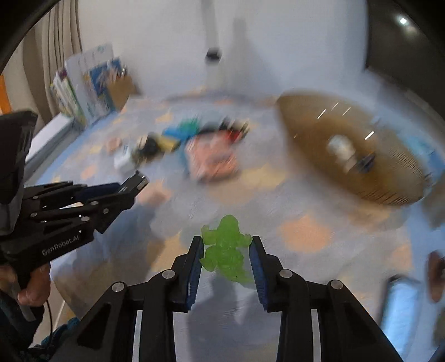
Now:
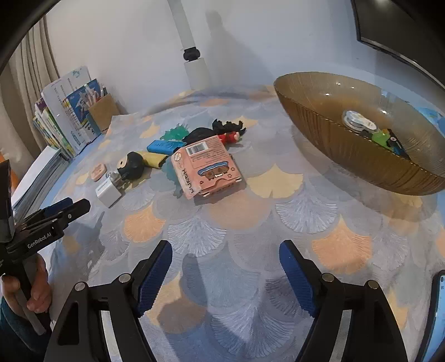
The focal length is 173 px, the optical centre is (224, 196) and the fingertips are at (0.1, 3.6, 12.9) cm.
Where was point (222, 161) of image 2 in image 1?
[225, 153]
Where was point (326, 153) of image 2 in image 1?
[311, 161]
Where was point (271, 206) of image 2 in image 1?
[257, 193]
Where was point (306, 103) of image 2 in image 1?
[301, 120]
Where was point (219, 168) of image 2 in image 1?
[223, 158]
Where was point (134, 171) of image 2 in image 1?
[150, 150]
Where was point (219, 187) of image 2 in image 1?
[219, 173]
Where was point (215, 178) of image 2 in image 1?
[218, 166]
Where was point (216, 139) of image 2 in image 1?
[223, 135]
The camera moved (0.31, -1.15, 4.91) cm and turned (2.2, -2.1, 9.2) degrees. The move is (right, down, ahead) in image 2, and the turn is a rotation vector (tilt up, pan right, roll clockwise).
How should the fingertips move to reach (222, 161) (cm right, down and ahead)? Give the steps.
In image 1: (225, 153)
Lens distortion: small
With the camera's turn undone = (225, 153) rotated by (-2.2, 2.1, -9.2) degrees = (225, 160)
Disparity in x = 225 - 222 = 3 px, too small to triangulate
Depth by eye ≈ 16.3 cm
Right of the camera = (x - centre x) * depth / focal length = (222 - 224) * 16.3 / 173 = -0.2 cm
Down from the camera = (y - centre y) * depth / focal length = (161 - 196) * 16.3 / 173 = -3.3 cm
From the fingertips = (right, down, depth) - fingertips = (-0.2, -3.3, 16.3) - (0.1, 3.6, 12.9) = (-0.3, -6.9, 3.4) cm
Between the fingers? no
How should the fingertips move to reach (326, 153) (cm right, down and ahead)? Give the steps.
In image 1: (311, 161)
Lens distortion: too large to triangulate
Depth by eye ≈ 13.4 cm
Right of the camera ≈ 9.3 cm
Down from the camera ≈ -3.9 cm
From the fingertips = (right, down, depth) - fingertips = (9.3, -3.9, 13.4) - (0.1, 3.6, 12.9) = (9.2, -7.5, 0.5) cm
Between the fingers? no
